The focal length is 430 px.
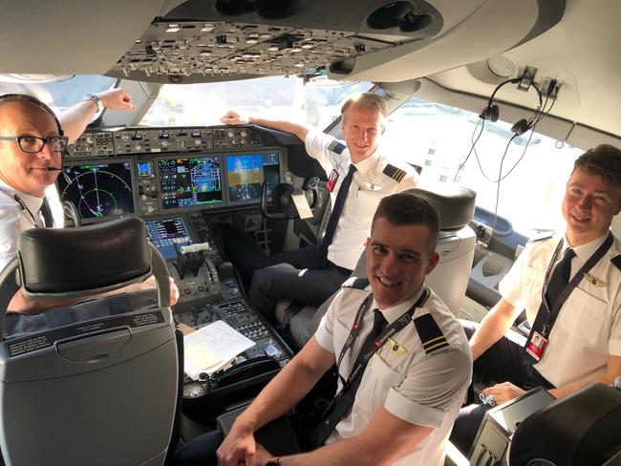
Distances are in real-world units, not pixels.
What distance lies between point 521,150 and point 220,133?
6.59 ft

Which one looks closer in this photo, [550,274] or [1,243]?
[1,243]

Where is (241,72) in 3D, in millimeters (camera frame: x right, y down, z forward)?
(-339, -787, 2123)

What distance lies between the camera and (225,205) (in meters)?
3.10

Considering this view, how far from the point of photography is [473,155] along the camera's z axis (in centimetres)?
315

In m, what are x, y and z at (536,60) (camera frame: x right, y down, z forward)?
(0.98, -0.75, 1.89)

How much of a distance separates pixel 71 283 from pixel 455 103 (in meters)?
2.37

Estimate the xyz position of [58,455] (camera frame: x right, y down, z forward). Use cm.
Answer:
(-65, 58, 112)

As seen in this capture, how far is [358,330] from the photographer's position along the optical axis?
1389 mm

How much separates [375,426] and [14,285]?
981mm

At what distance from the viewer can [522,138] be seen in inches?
110

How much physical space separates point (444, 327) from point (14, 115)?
62.3 inches

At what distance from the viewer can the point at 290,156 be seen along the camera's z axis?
331 centimetres

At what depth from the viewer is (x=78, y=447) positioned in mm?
1150

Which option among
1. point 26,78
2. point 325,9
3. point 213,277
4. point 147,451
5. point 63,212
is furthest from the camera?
point 213,277

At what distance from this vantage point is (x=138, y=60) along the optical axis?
62.6 inches

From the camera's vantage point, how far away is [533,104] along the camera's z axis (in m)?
2.26

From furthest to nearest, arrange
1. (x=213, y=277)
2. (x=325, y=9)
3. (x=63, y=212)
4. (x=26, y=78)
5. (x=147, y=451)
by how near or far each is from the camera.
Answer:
(x=213, y=277) > (x=63, y=212) > (x=26, y=78) > (x=147, y=451) > (x=325, y=9)

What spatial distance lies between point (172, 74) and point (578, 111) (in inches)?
78.7

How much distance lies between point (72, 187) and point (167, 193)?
0.56 meters

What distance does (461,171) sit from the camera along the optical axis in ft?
10.8

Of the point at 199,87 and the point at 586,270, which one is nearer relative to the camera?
the point at 586,270
